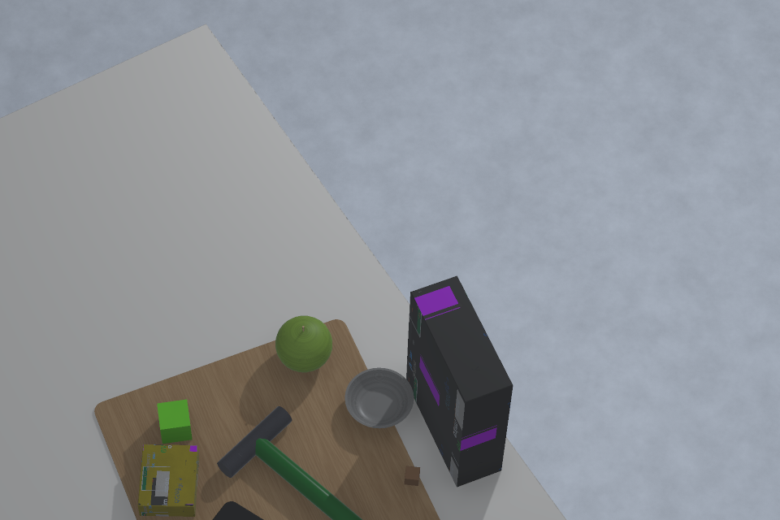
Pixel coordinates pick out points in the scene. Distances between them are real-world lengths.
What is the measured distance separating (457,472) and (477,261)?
1304 mm

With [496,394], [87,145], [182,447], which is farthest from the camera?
[87,145]

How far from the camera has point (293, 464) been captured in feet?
8.607

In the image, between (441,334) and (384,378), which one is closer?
(441,334)

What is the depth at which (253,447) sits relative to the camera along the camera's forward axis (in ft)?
8.646

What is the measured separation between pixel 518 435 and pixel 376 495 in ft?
3.550

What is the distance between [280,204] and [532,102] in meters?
1.308

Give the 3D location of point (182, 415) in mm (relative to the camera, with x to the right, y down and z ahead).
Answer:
(-265, 199, 2641)

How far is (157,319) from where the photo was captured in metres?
2.766

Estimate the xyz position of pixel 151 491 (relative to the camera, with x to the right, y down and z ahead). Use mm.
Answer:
(-299, 291, 2592)

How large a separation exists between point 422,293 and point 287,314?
303 mm

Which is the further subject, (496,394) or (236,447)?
(236,447)

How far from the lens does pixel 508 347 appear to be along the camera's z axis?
3.779 m

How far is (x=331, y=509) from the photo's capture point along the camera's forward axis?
2.590m

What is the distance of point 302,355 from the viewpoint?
2672 millimetres

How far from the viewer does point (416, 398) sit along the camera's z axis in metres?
2.694

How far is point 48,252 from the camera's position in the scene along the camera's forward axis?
9.254 feet
